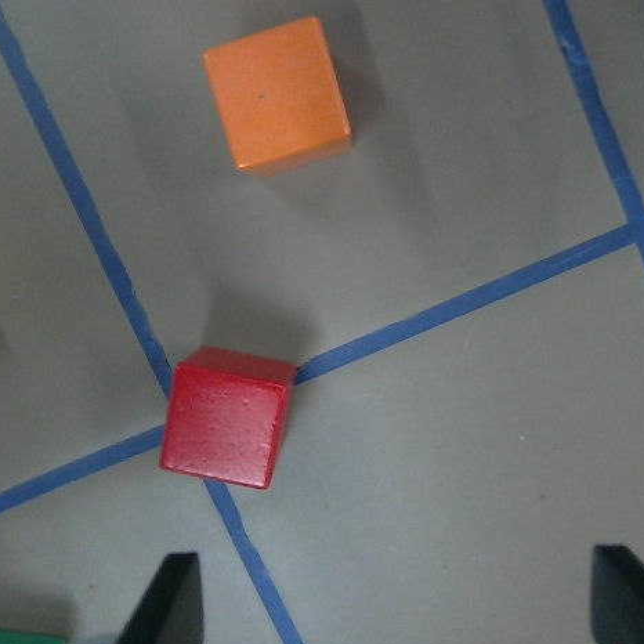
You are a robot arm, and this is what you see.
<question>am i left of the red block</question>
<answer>no</answer>
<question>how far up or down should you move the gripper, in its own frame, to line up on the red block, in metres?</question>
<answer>0.019 meters up</answer>
